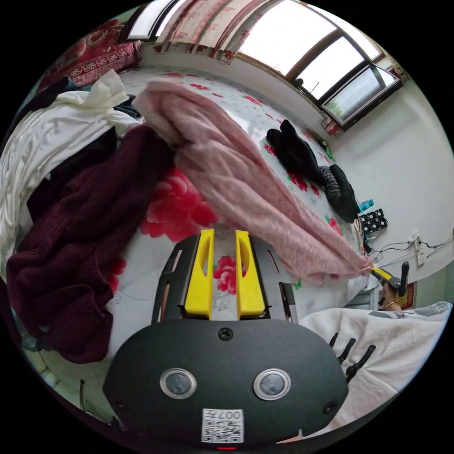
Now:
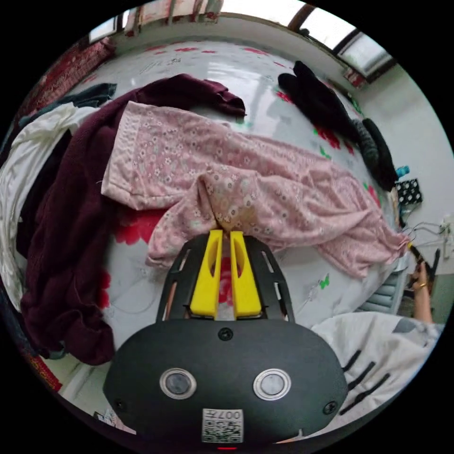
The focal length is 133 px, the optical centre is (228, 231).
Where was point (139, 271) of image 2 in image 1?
[160, 260]
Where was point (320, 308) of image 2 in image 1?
[297, 306]
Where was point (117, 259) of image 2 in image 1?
[139, 249]
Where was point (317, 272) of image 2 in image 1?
[290, 276]
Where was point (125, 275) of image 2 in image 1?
[145, 263]
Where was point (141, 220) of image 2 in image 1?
[167, 221]
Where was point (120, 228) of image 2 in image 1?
[147, 224]
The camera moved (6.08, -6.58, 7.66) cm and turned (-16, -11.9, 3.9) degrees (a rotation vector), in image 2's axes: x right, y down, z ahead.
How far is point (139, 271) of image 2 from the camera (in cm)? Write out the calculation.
In image 1: (160, 260)
Lens distortion: too large to triangulate
Depth by eye ≈ 16.9 cm
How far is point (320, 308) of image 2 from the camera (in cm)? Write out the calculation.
In image 1: (297, 306)
Lens distortion: too large to triangulate
Depth by eye ≈ 23.0 cm
